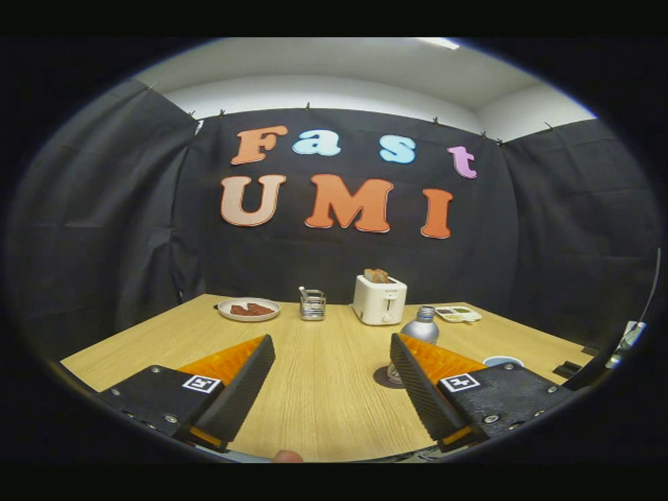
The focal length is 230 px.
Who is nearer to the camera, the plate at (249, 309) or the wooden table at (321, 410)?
The wooden table sits closer.
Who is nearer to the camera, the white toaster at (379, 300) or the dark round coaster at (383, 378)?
The dark round coaster sits closer.
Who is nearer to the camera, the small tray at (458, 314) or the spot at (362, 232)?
The small tray at (458, 314) sits closer.
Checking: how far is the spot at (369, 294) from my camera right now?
Depth: 63.3 cm.
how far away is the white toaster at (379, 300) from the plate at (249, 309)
Looks like 39.0 cm.
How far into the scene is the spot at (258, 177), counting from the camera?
Its depth is about 86.7 cm.
